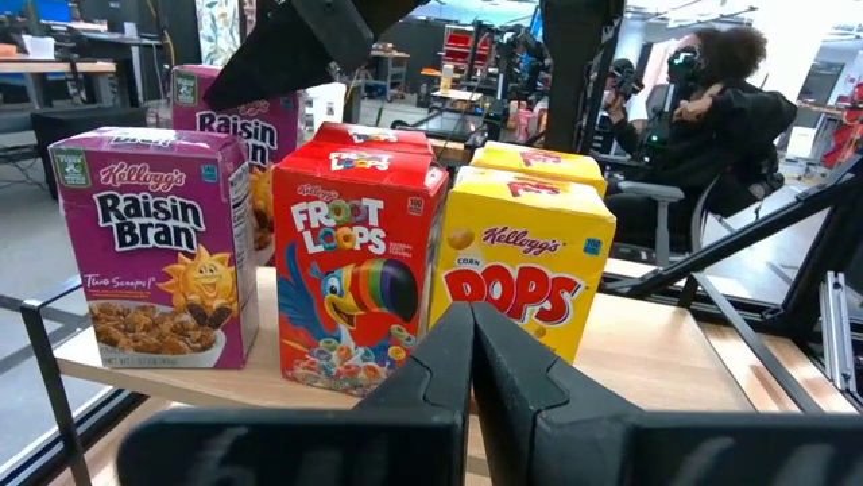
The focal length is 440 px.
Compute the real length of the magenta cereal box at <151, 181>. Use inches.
Approx. 4.9 inches.
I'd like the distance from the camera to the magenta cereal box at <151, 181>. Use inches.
Approx. 7.8 inches.
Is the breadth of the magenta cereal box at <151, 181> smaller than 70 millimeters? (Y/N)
N.
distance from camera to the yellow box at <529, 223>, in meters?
Approx. 0.189 meters.
